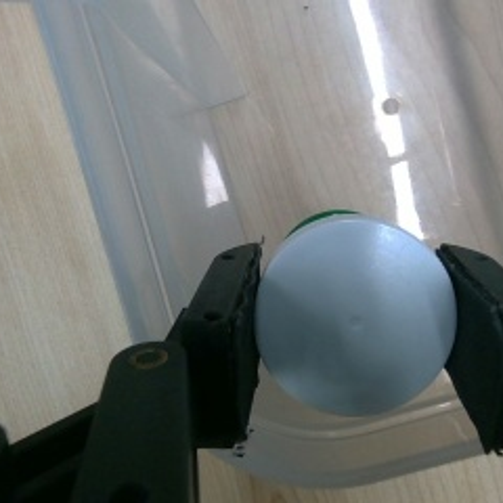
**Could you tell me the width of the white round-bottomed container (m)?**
To grasp the white round-bottomed container, the gripper must open about 0.038 metres.

